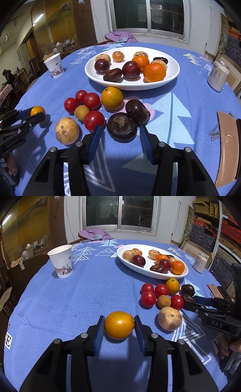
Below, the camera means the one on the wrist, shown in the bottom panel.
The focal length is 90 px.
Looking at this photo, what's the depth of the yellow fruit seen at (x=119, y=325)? 100 millimetres.
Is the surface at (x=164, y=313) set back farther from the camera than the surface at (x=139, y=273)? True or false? False.
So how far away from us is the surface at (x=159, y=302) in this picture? 165 millimetres.
